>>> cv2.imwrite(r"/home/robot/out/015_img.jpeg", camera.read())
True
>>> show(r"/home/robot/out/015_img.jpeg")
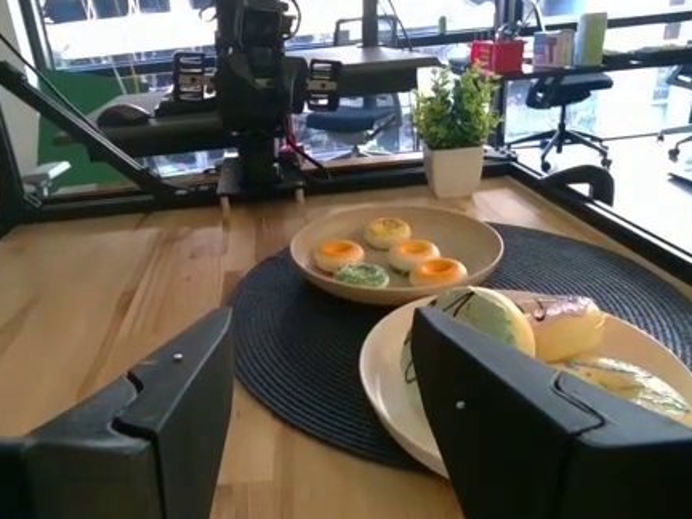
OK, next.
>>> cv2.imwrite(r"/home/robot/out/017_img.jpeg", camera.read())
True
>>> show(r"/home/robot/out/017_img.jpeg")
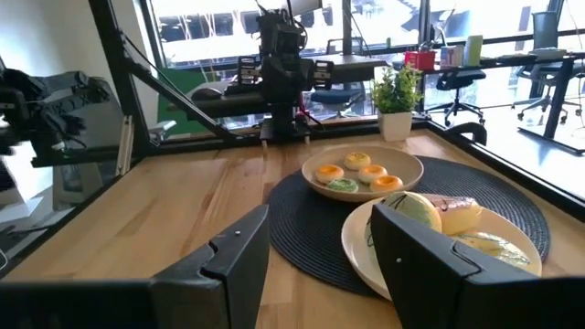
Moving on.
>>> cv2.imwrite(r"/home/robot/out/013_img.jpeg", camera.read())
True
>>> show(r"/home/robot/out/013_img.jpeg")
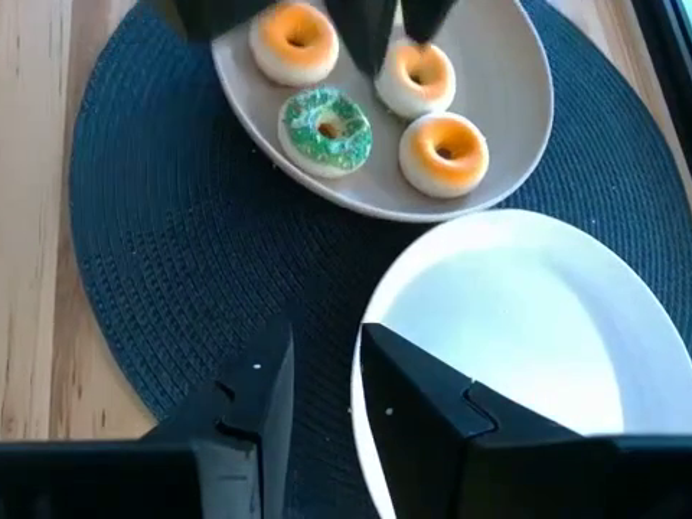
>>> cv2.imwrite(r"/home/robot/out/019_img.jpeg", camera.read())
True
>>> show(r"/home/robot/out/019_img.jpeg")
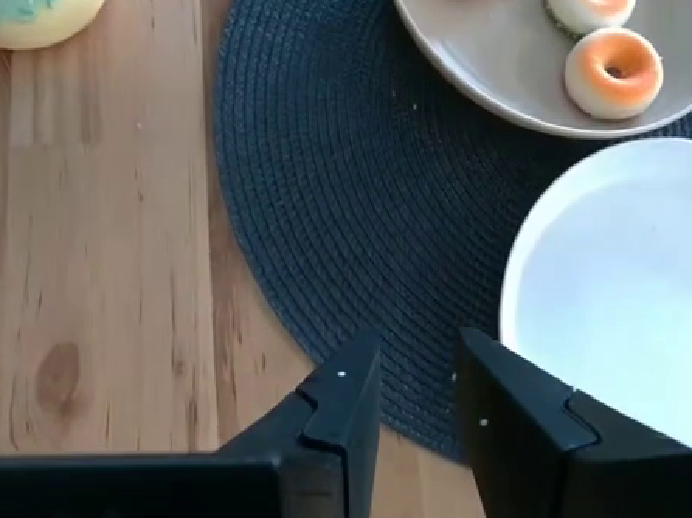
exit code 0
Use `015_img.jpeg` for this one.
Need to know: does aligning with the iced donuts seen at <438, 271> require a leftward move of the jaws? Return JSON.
{"answer": false}
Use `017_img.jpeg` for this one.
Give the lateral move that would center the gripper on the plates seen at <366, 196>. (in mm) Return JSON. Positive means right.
{"right_mm": 86}
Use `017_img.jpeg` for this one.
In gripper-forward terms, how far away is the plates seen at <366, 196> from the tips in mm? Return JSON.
{"answer_mm": 282}
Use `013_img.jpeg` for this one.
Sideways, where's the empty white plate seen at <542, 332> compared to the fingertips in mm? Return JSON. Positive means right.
{"right_mm": 128}
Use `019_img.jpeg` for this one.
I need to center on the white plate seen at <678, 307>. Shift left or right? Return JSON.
{"answer": "right"}
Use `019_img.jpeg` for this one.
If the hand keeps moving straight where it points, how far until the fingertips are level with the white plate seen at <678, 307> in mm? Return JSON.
{"answer_mm": 137}
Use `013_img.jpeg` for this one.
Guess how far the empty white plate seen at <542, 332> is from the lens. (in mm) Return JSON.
{"answer_mm": 256}
